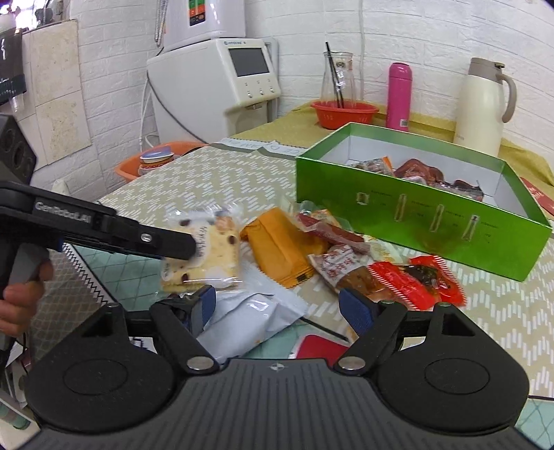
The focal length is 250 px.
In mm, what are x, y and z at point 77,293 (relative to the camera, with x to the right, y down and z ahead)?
(-203, 69, 196)

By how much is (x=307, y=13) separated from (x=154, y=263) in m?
0.814

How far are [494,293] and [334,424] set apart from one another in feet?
0.774

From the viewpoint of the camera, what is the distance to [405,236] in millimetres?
229

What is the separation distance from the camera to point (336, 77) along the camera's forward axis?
563mm

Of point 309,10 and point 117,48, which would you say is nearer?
point 309,10

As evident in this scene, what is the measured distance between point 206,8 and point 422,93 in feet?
2.185

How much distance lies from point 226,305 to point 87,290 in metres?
0.164

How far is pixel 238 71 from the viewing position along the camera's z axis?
63.2 cm

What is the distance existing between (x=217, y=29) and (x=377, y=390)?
0.829 m

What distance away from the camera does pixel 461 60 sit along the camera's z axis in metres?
0.444

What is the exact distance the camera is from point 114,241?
12.2cm

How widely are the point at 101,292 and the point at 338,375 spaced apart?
23.8 cm

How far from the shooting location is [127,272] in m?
0.223

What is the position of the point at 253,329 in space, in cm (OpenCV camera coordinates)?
(-1.5, 6.4, 14.9)

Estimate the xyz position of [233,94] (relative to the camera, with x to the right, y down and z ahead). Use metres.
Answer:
(-0.122, -0.358, 0.637)

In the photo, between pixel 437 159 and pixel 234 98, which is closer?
pixel 437 159

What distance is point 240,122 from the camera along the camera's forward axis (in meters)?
0.750

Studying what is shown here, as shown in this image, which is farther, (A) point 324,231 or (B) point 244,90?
(B) point 244,90

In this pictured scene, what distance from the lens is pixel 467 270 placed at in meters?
0.200

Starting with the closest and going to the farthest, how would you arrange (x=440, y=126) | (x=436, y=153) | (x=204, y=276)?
(x=204, y=276) < (x=436, y=153) < (x=440, y=126)

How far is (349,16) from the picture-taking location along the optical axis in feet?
1.780

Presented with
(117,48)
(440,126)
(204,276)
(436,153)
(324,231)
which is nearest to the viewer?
(204,276)
